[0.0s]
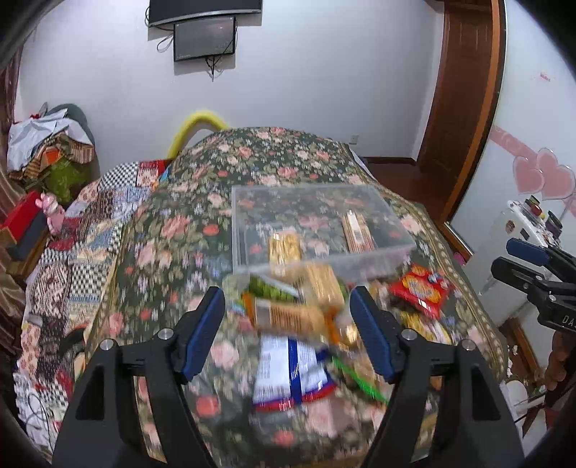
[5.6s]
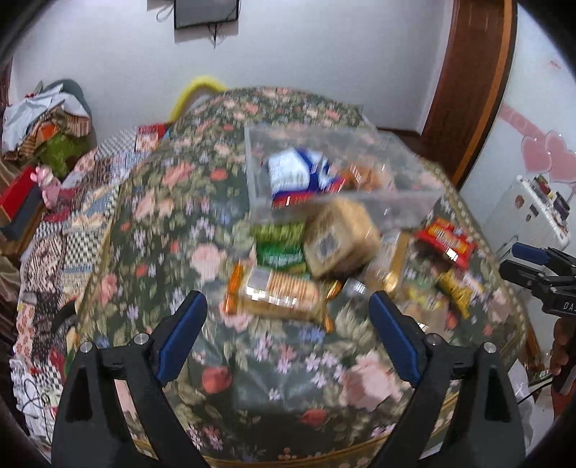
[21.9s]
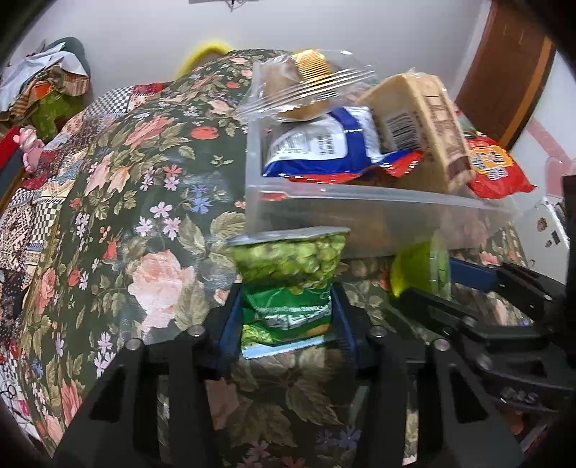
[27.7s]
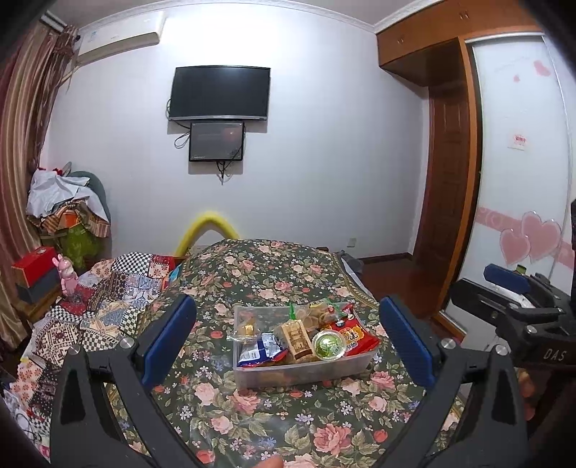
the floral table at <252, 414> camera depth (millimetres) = 262
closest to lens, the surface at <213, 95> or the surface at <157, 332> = surface at <157, 332>
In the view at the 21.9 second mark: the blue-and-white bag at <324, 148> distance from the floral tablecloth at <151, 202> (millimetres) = 126
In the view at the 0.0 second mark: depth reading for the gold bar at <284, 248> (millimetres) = 309
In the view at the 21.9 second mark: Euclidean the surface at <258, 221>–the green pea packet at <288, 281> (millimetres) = 30
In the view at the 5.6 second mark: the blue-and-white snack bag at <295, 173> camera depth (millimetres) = 207
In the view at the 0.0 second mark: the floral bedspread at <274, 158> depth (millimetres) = 677
